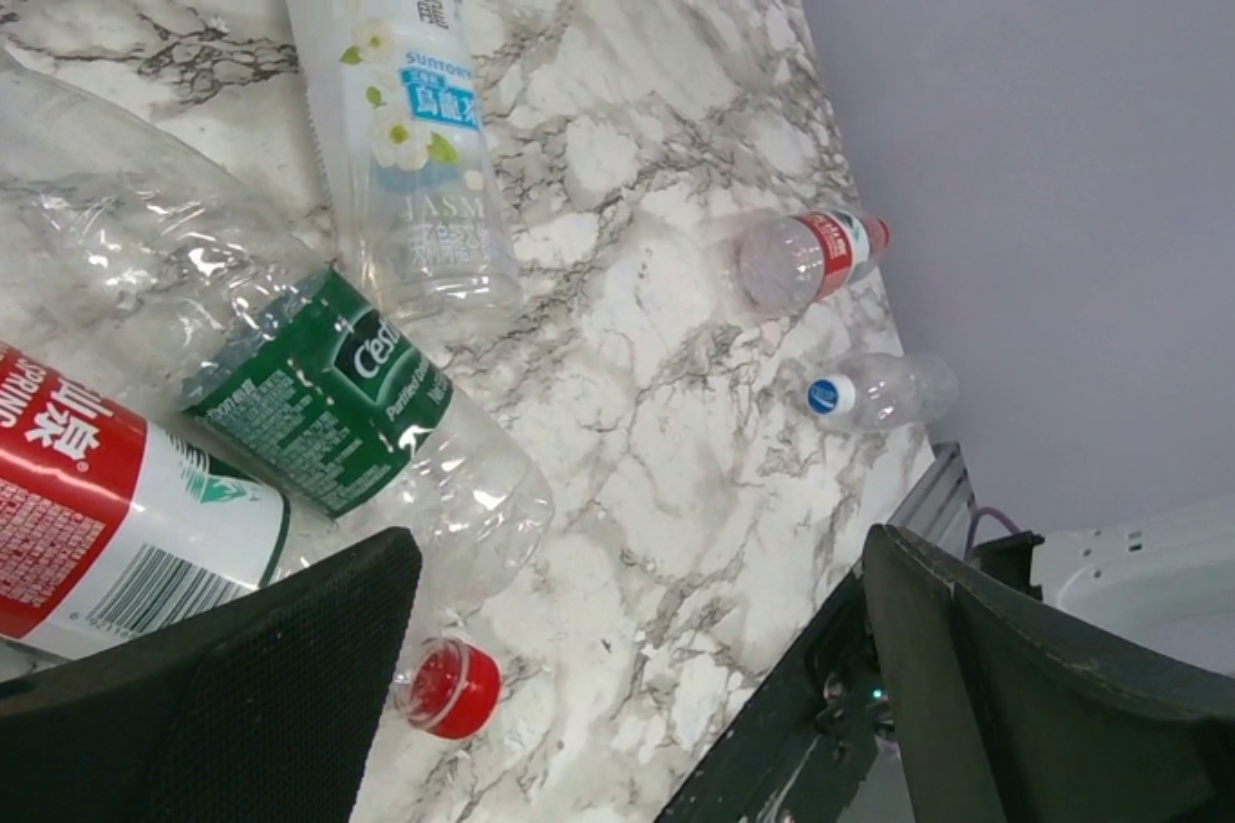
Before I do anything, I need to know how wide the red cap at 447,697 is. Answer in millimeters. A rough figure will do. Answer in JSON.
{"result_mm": 30}

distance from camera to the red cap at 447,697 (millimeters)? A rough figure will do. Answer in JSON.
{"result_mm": 264}

